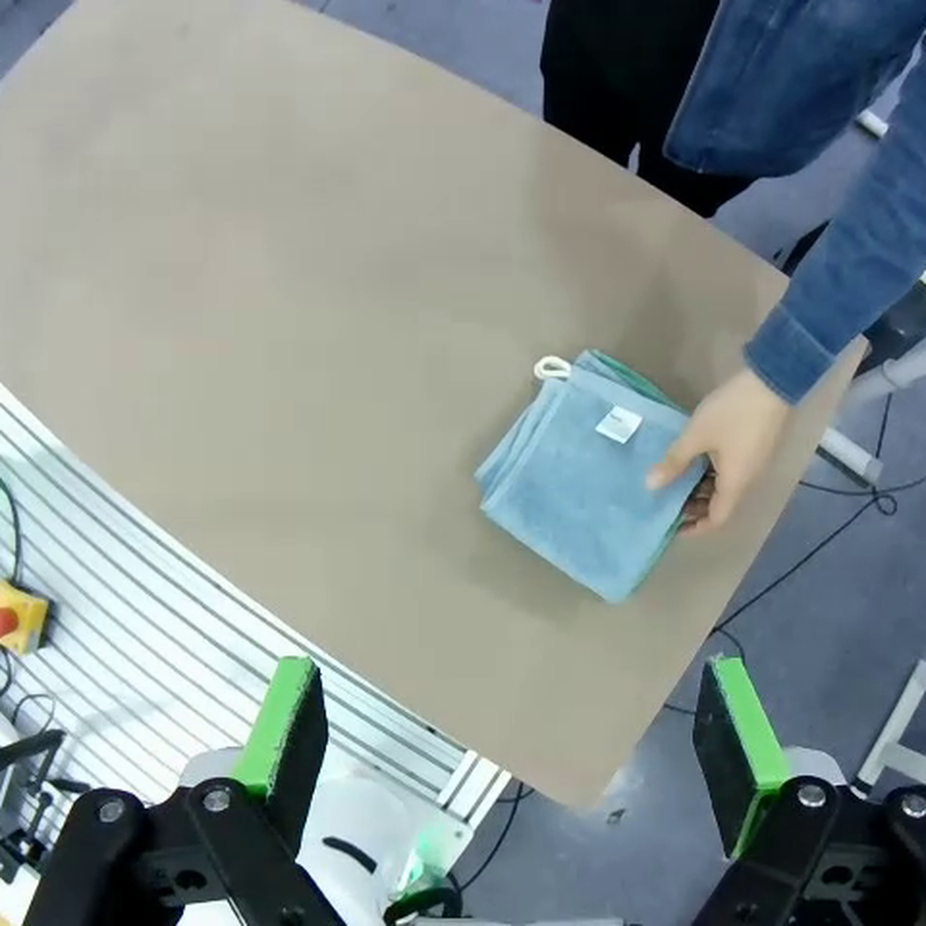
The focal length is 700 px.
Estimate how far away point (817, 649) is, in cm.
157.6
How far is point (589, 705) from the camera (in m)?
0.657
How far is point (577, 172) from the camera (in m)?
0.719
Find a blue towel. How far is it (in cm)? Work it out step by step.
Location: (564, 473)
Opposite edges: (521, 416), (676, 527)
Apparent size = sqrt((676 - 521)^2 + (527 - 416)^2) = 191 px
True size ≈ 17.8 cm
Distance from the camera = focal length * true size / apparent size = 700 * 17.8 / 191 = 65.2 cm
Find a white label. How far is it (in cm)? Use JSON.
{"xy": [620, 423], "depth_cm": 64.9}
